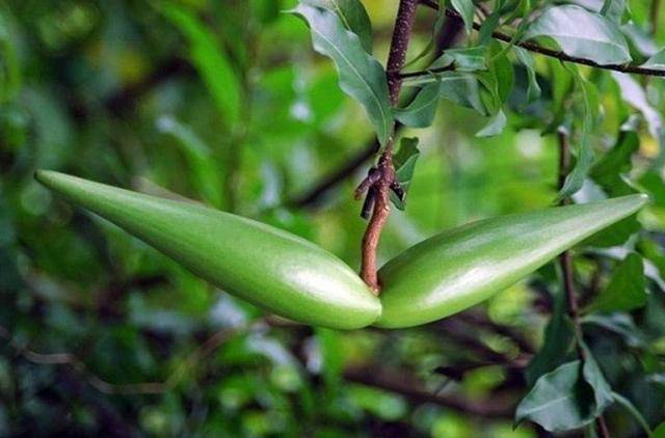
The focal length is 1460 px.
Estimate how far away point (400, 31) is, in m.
0.444
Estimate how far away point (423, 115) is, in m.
0.467
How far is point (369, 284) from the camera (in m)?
0.440
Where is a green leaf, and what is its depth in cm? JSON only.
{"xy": [584, 137], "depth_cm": 47.7}
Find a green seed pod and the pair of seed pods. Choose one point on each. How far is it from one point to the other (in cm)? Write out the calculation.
Green seed pod: pixel (235, 254), depth: about 42.4 cm
Pair of seed pods: pixel (330, 278), depth: about 42.7 cm
Offset in the image plane: about 2.9 cm
Depth offset = 42.7 - 42.4 = 0.3 cm
Straight-line distance = sqrt(offset in the image plane^2 + depth offset^2) = sqrt(2.9^2 + 0.3^2) = 2.9 cm
